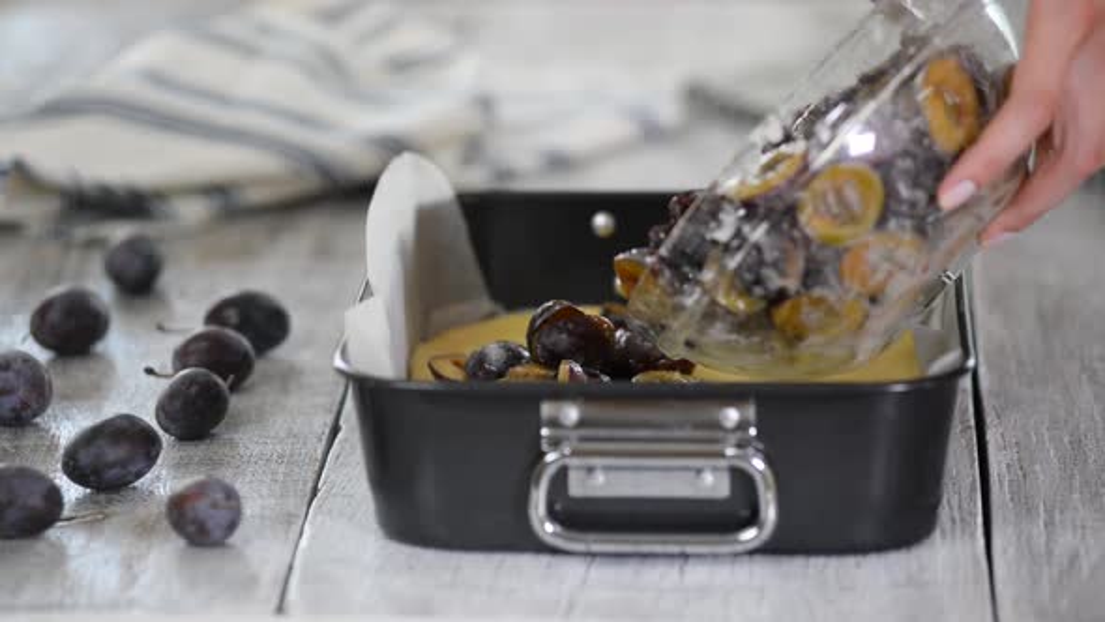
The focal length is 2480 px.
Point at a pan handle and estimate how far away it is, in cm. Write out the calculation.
Pixel: (652, 469)
Edge pixels: (536, 465), (774, 476)
Apparent size = √((774 - 536)² + (476 - 465)²) = 238 px
Physical size ≈ 8.9 cm
Depth = focal length × physical size / apparent size = 2480 × 8.9 / 238 = 92.7 cm
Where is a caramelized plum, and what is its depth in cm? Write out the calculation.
Pixel: (570, 336)
Edge pixels: (529, 328), (613, 343)
Apparent size = √((613 - 529)² + (343 - 328)²) = 85 px
Physical size ≈ 3.5 cm
Depth = focal length × physical size / apparent size = 2480 × 3.5 / 85 = 102.1 cm
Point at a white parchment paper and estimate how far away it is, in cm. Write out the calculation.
Pixel: (412, 268)
Edge pixels: (394, 377), (431, 163)
Apparent size = √((431 - 394)² + (377 - 163)²) = 217 px
Physical size ≈ 9.8 cm
Depth = focal length × physical size / apparent size = 2480 × 9.8 / 217 = 112.0 cm
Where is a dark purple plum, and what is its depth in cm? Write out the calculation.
Pixel: (111, 454)
Edge pixels: (62, 471), (160, 437)
Apparent size = √((160 - 62)² + (471 - 437)²) = 104 px
Physical size ≈ 4.2 cm
Depth = focal length × physical size / apparent size = 2480 × 4.2 / 104 = 100.2 cm
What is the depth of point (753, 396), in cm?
91.5
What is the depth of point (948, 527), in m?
0.989
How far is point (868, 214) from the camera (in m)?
0.927
